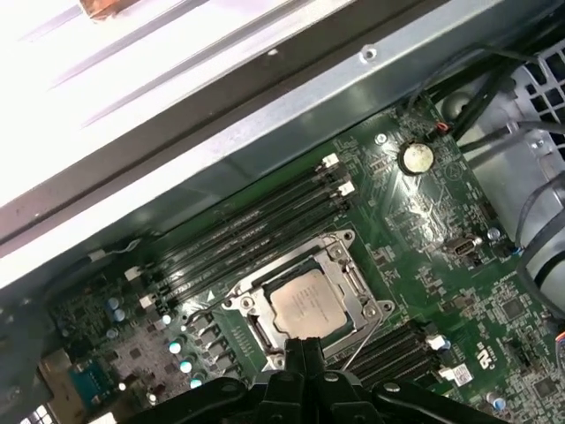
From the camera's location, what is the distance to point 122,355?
0.243m

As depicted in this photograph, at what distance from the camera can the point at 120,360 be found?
0.796 feet

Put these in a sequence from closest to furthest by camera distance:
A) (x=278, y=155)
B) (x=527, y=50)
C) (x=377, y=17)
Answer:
(x=377, y=17), (x=278, y=155), (x=527, y=50)

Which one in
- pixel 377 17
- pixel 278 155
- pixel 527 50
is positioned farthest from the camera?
pixel 527 50

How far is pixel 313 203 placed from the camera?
23.6cm

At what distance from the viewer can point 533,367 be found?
0.238 meters

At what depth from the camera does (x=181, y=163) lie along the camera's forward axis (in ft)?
0.299

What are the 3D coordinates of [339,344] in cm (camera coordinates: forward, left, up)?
(23.7, -4.0, -8.7)

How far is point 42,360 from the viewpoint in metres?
0.217

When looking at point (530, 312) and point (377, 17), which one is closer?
point (377, 17)

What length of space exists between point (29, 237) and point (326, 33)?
94mm

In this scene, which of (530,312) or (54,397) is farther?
(530,312)

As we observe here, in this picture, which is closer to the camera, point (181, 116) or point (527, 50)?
point (181, 116)

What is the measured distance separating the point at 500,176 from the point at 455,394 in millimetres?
157

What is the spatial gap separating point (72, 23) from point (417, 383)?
35.7cm

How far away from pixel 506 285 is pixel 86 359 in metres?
0.295

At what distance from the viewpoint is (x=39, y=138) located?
0.265 m

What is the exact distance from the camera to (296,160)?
237mm

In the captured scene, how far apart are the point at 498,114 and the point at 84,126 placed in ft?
1.014

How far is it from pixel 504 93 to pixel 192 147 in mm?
260

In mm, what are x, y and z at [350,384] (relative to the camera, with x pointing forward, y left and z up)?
(103, -21, -50)

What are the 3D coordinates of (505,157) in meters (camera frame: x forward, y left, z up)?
(0.252, -0.163, 0.042)

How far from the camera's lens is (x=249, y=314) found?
0.238m
